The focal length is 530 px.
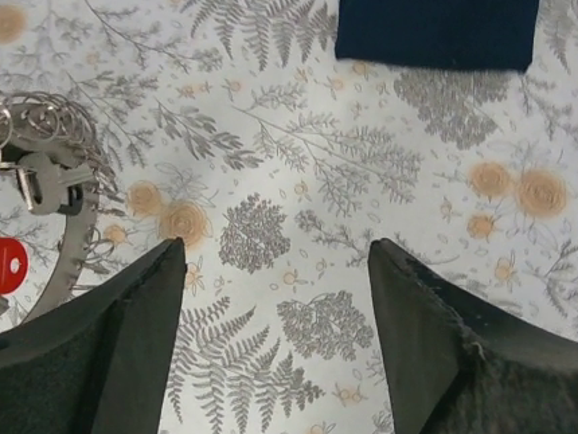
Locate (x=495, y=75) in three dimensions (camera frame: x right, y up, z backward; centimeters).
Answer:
(17.3, 11.9, -43.7)

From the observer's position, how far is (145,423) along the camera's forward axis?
0.109 metres

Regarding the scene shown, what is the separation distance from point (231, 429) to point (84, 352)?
13.99 inches

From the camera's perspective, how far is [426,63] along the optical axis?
427mm

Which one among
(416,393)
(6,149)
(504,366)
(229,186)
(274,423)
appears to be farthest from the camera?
(229,186)

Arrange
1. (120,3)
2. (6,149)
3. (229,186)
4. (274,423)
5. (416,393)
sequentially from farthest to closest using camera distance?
(120,3) > (229,186) > (274,423) > (6,149) > (416,393)

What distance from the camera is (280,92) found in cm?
44.6

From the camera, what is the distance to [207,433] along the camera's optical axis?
404 millimetres

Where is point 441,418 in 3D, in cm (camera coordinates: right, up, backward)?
(2.5, -3.3, -8.8)

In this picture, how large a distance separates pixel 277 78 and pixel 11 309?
0.959ft

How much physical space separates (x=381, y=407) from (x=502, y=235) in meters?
0.161

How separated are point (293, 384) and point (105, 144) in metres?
0.252

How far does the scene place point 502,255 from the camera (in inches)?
16.23

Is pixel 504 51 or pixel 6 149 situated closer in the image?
pixel 6 149

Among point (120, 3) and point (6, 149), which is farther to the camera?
point (120, 3)

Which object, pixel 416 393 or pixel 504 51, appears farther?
pixel 504 51

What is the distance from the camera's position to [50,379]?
0.213 feet

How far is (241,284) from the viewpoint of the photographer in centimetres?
42.1

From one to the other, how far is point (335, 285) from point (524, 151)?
18.8cm

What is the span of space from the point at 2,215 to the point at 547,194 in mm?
451

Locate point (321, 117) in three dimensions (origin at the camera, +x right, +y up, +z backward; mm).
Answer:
(28, 84, -440)

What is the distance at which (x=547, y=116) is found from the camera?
428 millimetres

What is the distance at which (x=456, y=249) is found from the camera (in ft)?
1.363
